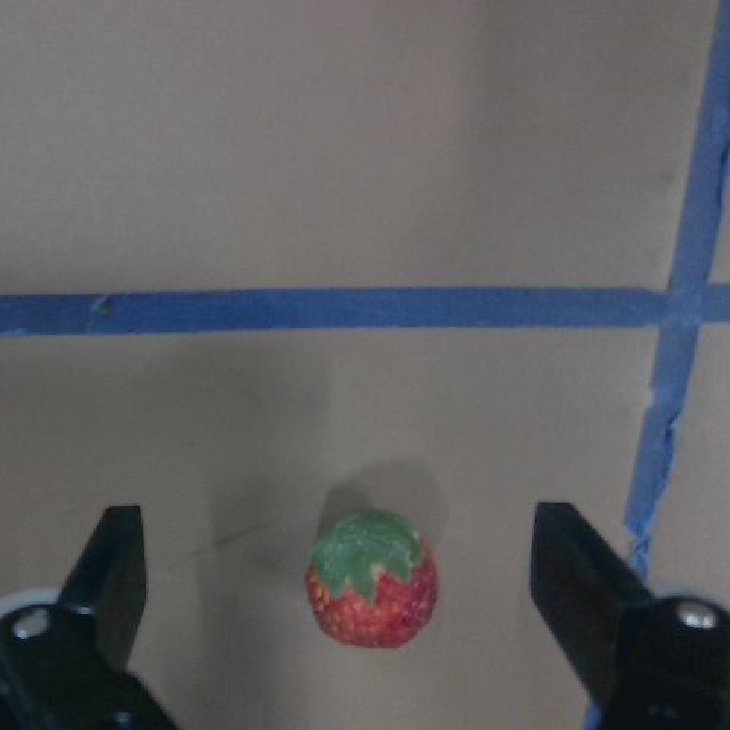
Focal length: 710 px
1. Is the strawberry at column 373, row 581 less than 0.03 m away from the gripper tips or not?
Yep.
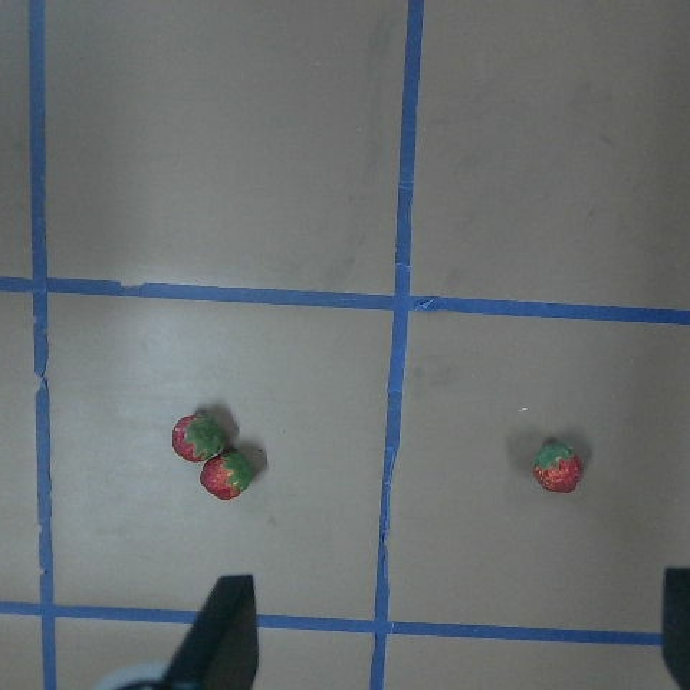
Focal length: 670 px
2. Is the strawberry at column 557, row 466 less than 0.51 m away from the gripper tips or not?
Yep.
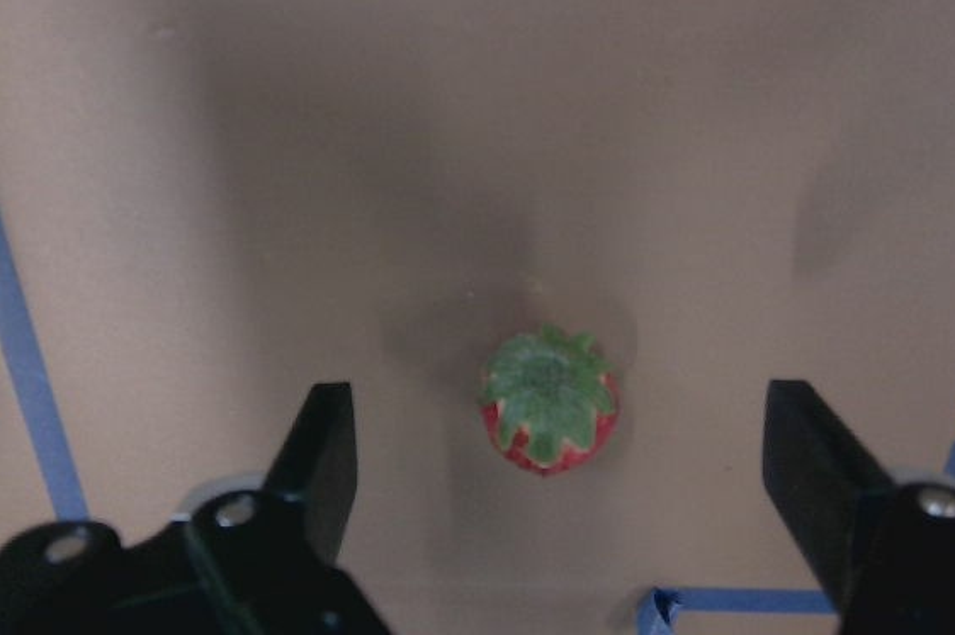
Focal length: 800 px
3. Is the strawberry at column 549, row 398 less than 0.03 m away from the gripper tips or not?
Yep.
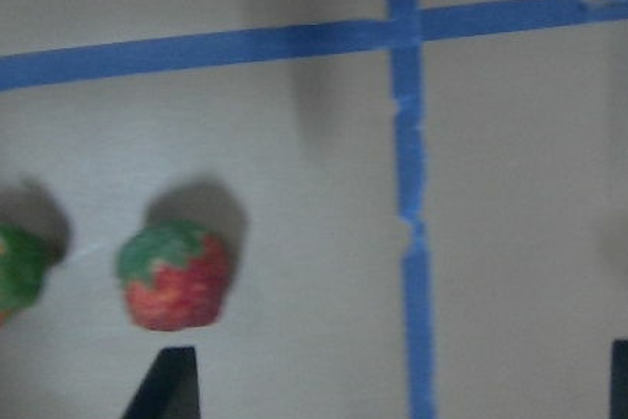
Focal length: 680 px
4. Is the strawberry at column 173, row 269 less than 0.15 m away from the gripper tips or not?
Yep.
